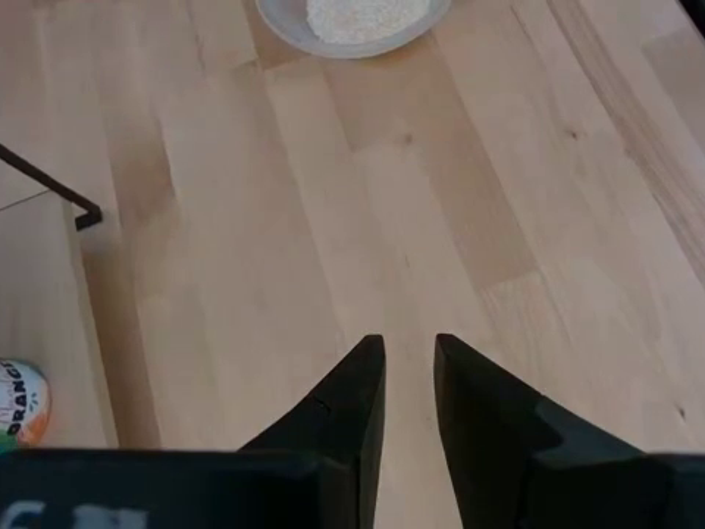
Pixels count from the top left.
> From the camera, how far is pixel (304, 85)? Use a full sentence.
From the look of it, pixel (304, 85) is 0.385 m from the camera.
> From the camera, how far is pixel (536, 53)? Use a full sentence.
From the look of it, pixel (536, 53) is 0.367 m from the camera.
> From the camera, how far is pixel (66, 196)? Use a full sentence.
From the look of it, pixel (66, 196) is 0.336 m from the camera.
